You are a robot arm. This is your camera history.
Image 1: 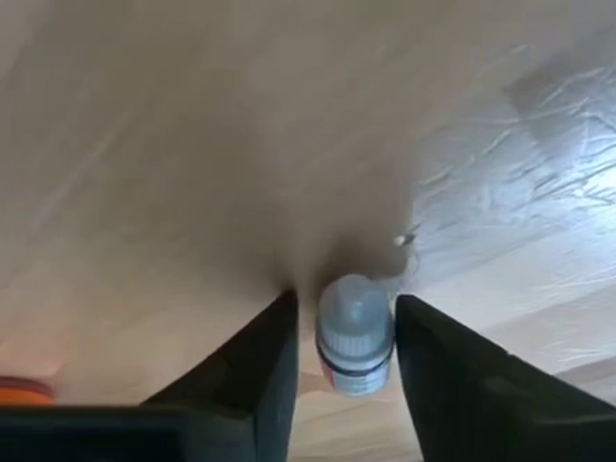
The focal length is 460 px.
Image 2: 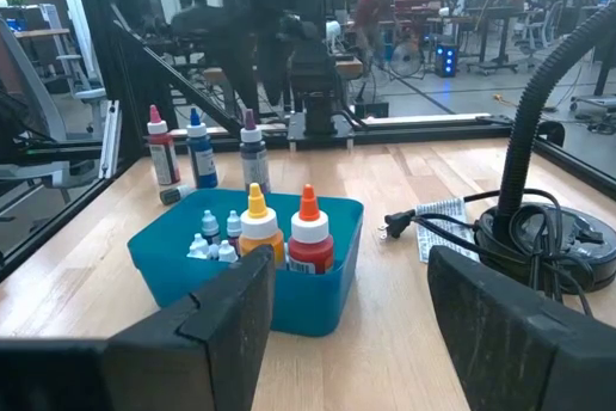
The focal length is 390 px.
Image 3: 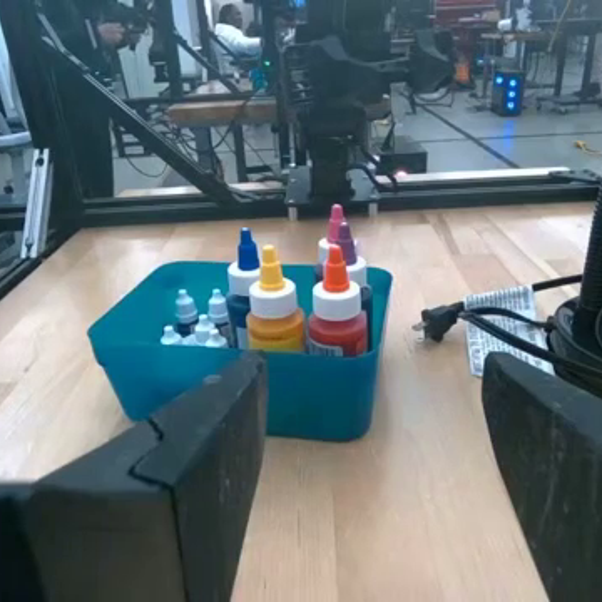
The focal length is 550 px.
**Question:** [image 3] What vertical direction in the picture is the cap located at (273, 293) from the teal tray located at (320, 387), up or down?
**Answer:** Up

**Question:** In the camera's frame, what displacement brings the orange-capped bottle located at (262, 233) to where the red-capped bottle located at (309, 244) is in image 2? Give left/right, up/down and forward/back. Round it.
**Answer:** Right by 3 centimetres, down by 1 centimetre and back by 1 centimetre

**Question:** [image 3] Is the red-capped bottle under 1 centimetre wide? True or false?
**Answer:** False

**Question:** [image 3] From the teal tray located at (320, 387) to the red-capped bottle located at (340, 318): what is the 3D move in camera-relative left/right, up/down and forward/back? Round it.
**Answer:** Right by 1 centimetre, up by 4 centimetres and back by 0 centimetres

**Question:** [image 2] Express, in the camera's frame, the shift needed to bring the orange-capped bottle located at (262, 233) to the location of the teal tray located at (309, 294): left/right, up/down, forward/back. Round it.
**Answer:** Right by 3 centimetres, down by 4 centimetres and back by 0 centimetres

